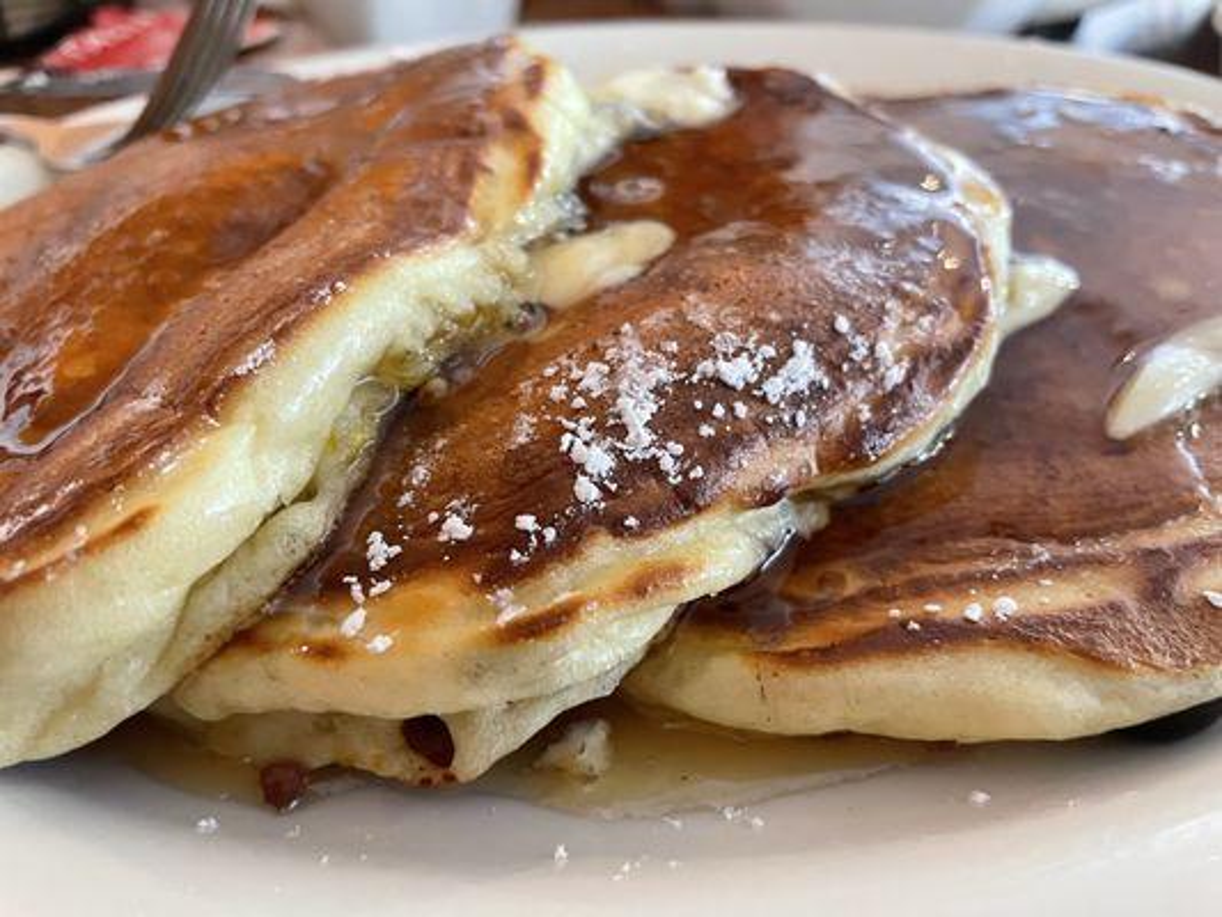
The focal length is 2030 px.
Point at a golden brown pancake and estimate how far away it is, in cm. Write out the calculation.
Position in the image: (636, 436)
Opposite edges: (264, 759), (952, 161)
Span in pixels = √((952 − 264)² + (759 − 161)²) = 912 px
True span ≈ 11.0 cm
Depth = focal length × true span / span in pixels = 2030 × 11.0 / 912 = 24.5 cm
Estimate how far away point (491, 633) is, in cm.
22.8
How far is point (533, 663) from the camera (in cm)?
22.8
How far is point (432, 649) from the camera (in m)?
0.23
